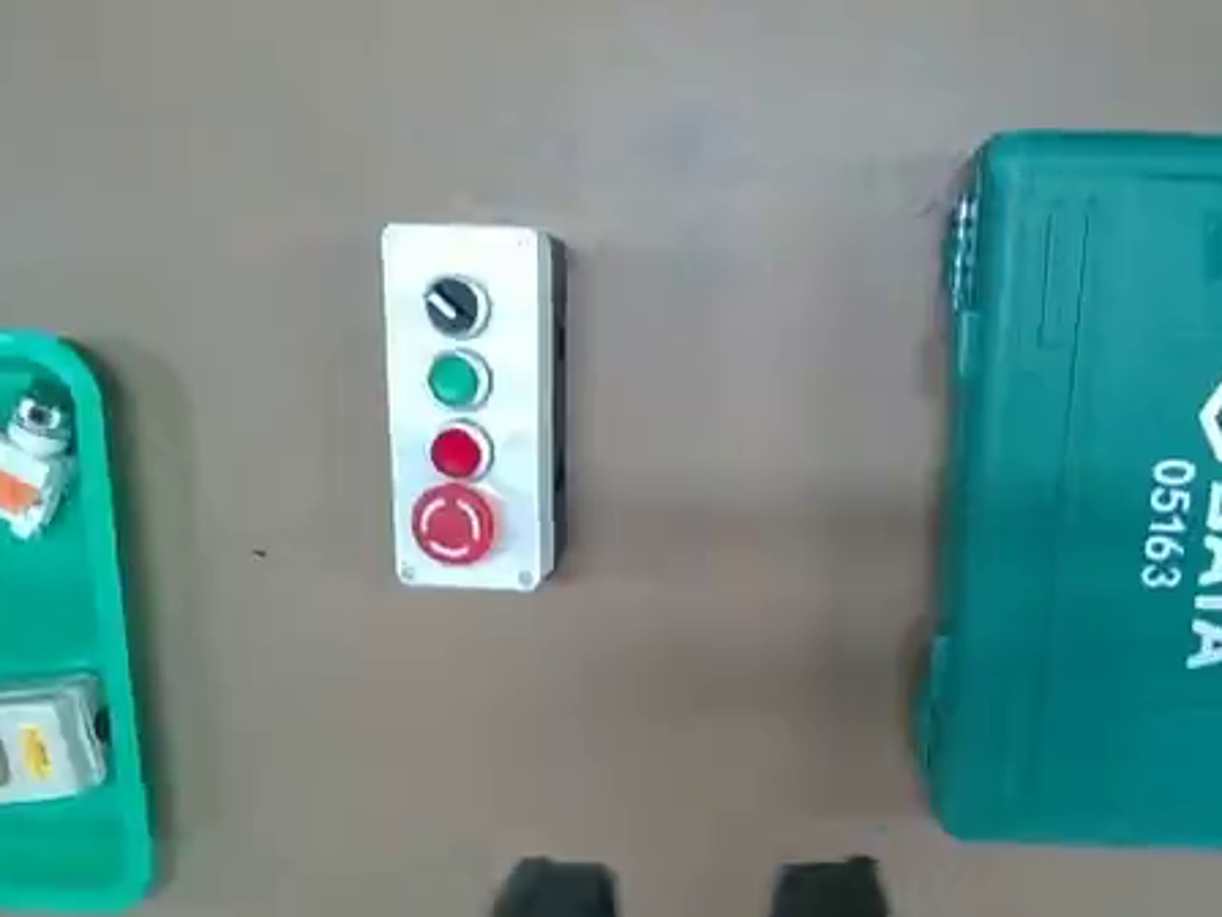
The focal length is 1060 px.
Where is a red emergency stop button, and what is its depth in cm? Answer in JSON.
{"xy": [448, 517], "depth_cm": 48.8}
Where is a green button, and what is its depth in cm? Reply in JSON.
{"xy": [456, 375], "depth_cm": 48.3}
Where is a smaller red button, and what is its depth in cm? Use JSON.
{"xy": [462, 448], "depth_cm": 49.1}
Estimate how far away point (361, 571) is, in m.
0.59
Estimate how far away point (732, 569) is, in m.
0.58
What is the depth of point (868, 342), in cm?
54.7
